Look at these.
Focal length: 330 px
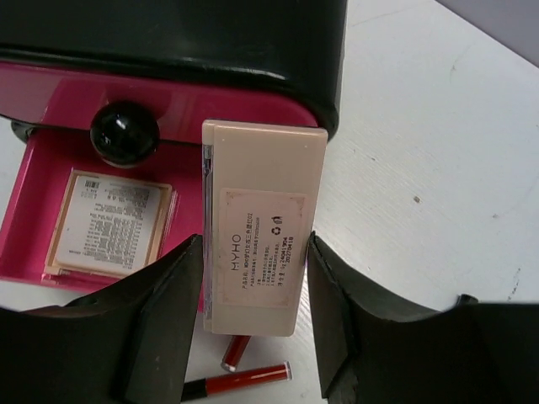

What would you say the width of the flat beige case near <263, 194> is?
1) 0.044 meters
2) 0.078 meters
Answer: 1
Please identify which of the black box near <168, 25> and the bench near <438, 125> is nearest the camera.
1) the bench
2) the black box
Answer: 2
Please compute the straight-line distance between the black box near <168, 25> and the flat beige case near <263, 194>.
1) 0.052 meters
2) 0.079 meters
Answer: 2
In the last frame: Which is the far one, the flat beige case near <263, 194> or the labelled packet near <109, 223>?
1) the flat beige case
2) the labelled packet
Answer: 2
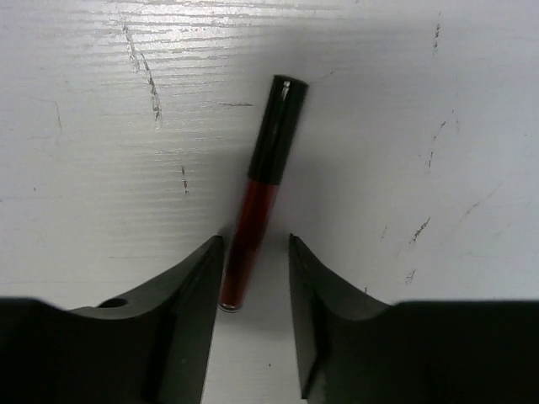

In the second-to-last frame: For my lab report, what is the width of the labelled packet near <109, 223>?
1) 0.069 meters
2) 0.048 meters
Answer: 1
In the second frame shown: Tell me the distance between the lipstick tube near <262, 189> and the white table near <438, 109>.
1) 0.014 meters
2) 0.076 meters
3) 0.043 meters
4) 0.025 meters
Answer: 2
